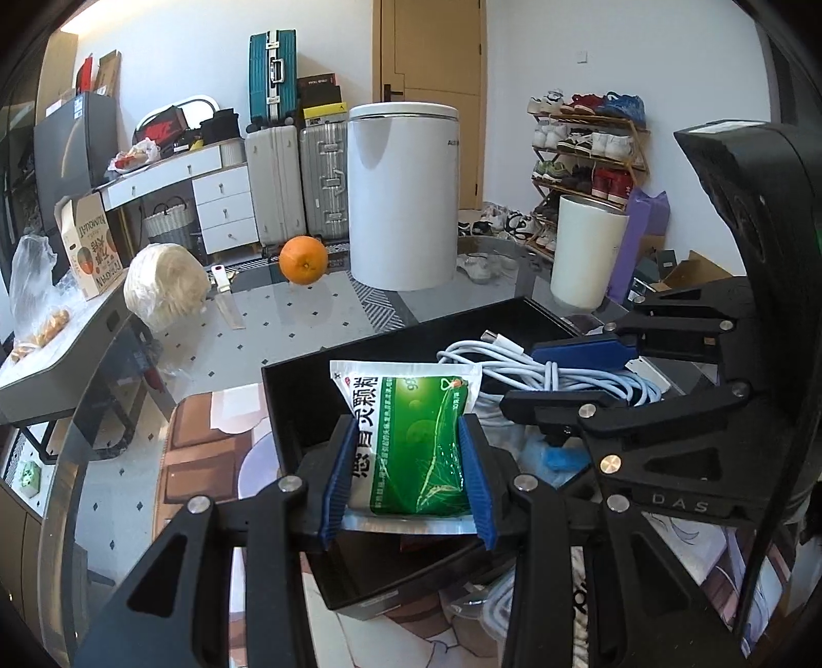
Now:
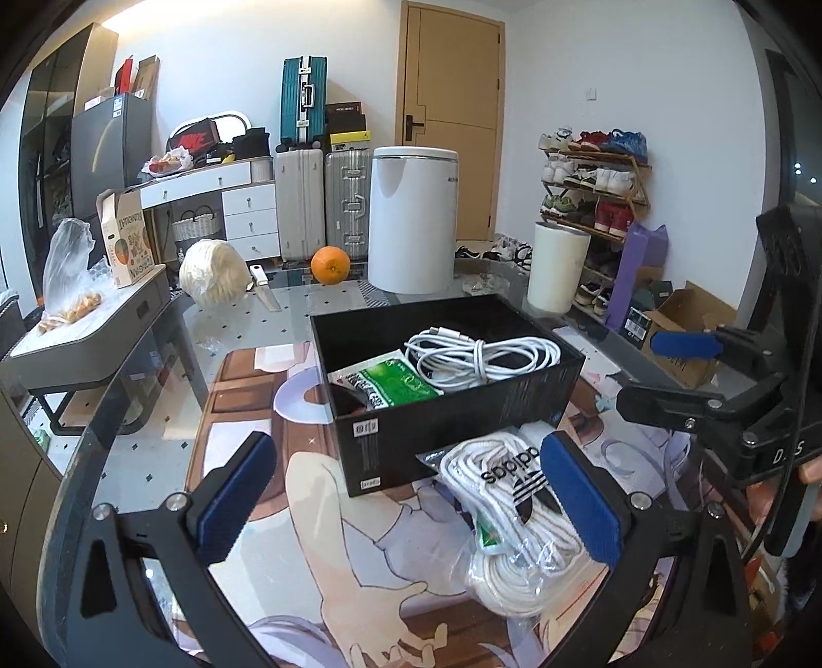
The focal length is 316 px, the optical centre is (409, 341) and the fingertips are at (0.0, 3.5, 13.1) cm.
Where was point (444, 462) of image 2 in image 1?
[490, 603]
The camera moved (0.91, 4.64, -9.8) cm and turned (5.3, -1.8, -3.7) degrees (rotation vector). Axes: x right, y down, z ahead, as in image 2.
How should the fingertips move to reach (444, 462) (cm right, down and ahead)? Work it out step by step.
Match in image 1: (490, 603)
Lens distortion: too large to triangulate
Depth ≈ 16.5 cm
Right of the camera ≈ 1.9 cm
Down from the camera ≈ 6.7 cm
From the fingertips = (right, down, depth) - fingertips = (1.9, 6.7, 16.5) - (0.0, 3.5, 13.1) = (1.9, 3.2, 3.4) cm
If I closed now, would that point be between the fingertips? no
